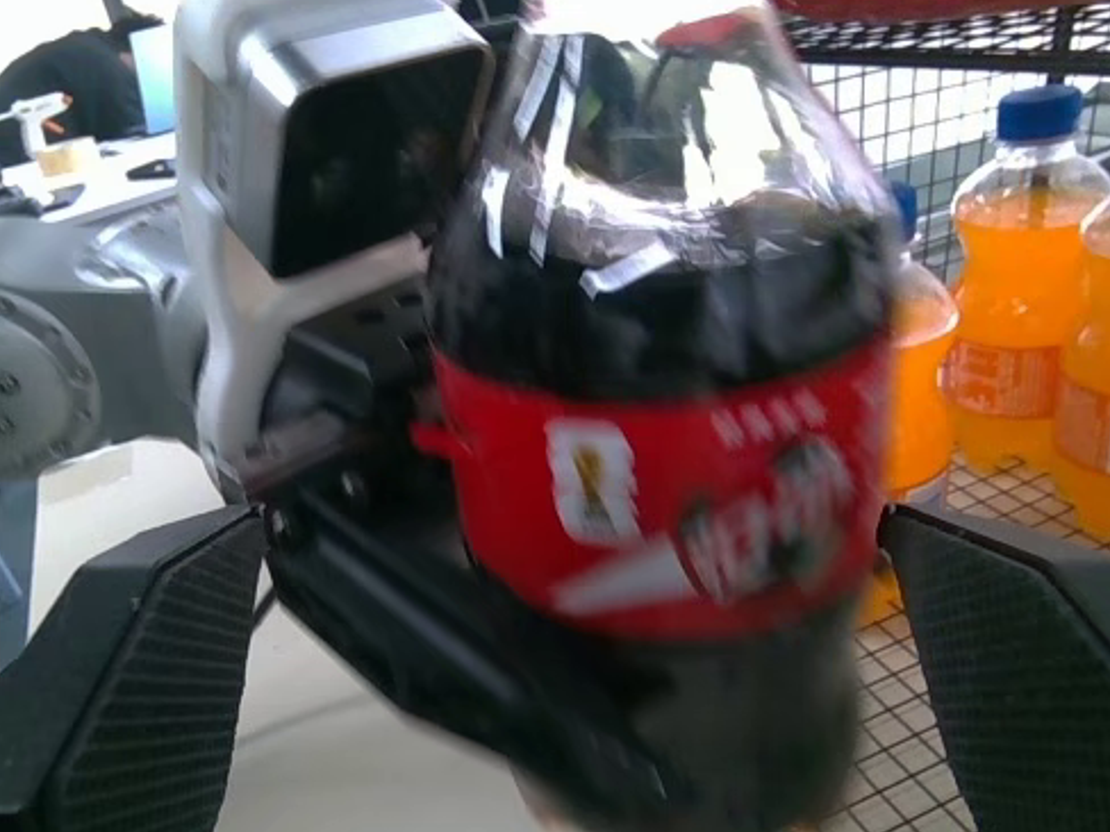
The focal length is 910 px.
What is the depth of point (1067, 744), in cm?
7.0
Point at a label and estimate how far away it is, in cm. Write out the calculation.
Position in the image: (992, 380)
Edge pixels: (999, 417), (1004, 349)
Size in the image = √((1004 - 999)² + (417 - 349)²) = 68 px
True size ≈ 3.0 cm
Depth = focal length · true size / size in the image = 910 · 3.0 / 68 = 40.1 cm
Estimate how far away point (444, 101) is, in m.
0.144
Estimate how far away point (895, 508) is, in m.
0.095
